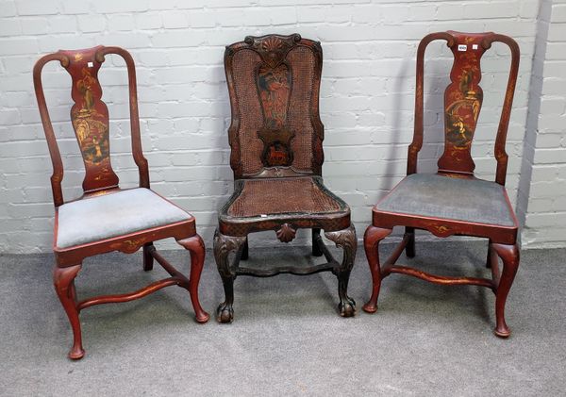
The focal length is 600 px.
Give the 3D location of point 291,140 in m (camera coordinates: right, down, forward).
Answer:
(0.04, -0.26, 2.69)

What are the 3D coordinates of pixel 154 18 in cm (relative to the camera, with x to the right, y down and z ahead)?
(-57, -80, 269)

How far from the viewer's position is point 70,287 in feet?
7.23

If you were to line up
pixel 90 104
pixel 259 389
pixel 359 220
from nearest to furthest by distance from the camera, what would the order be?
pixel 259 389 < pixel 90 104 < pixel 359 220

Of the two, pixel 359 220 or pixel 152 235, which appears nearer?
pixel 152 235

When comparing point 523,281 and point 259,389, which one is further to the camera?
point 523,281

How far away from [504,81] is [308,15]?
955 mm

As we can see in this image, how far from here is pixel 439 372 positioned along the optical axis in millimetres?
2119

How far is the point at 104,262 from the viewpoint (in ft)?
9.89

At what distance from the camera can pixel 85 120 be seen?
2.51 m

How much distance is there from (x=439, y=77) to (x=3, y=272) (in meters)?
2.29

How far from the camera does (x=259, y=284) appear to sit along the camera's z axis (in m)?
2.76

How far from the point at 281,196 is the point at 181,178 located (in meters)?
0.71

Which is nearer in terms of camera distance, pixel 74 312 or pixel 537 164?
pixel 74 312

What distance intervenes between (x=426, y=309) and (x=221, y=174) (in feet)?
3.85

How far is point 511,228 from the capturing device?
7.22 feet

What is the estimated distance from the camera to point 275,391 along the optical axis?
2.05 meters

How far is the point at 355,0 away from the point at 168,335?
5.41 ft

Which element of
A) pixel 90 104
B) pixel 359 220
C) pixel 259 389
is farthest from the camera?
pixel 359 220

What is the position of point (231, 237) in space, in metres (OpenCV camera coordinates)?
(-0.20, 0.15, 2.33)

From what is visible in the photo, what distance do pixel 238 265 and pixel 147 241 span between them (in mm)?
592

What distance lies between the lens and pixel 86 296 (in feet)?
8.93

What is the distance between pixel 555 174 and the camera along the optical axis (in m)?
2.88
